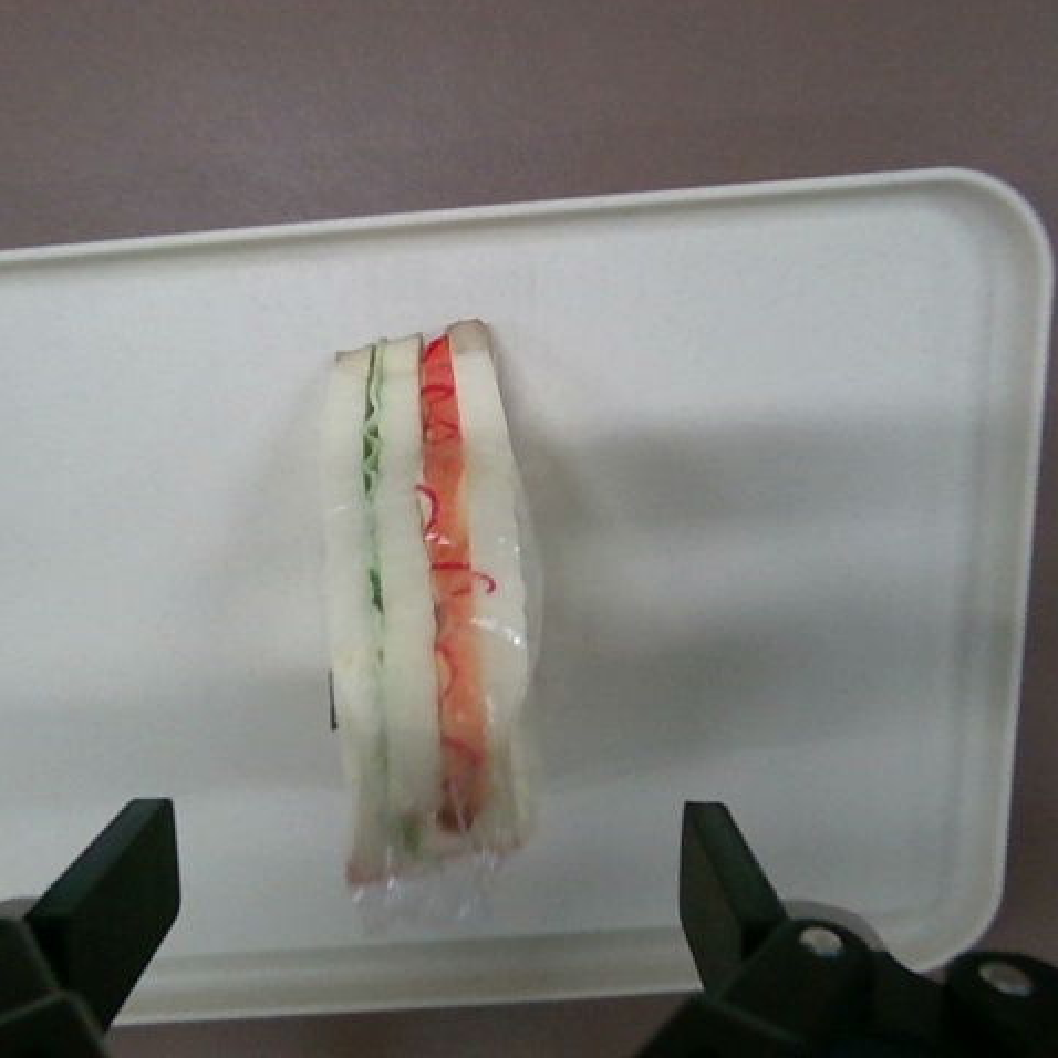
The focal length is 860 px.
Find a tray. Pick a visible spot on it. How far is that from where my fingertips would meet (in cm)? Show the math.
Where the fingertips would meet: pixel (436, 813), depth: about 16.3 cm
Tray: pixel (824, 439), depth: about 26.5 cm
Ahead = object depth - fingertip depth = 26.5 - 16.3 = 10.2 cm
Right of the fingertips: about 11.2 cm
Down from the fingertips: about -8.3 cm
Distance = sqrt(ahead^2 + right^2 + down^2) = sqrt(10.2^2 + 11.2^2 + (-8.3)^2) = 17.3 cm
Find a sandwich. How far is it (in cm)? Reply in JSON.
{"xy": [428, 605], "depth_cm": 20.4}
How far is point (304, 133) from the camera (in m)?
0.24
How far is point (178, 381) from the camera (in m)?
0.26
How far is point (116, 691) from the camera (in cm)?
28.8
